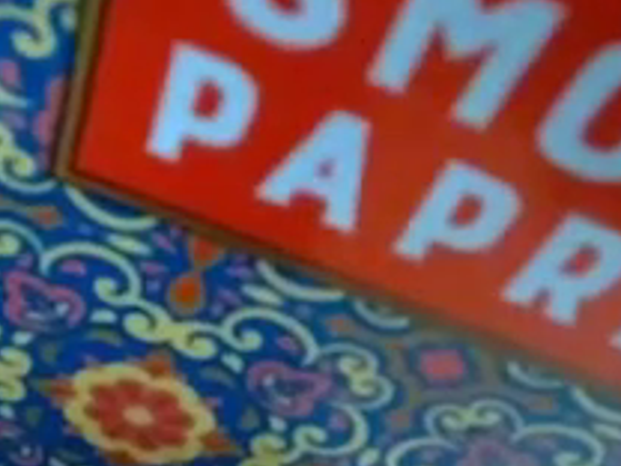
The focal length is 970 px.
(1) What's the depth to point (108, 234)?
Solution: 4.5 cm
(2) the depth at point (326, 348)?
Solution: 4.8 cm
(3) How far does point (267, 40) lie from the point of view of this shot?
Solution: 3.8 cm
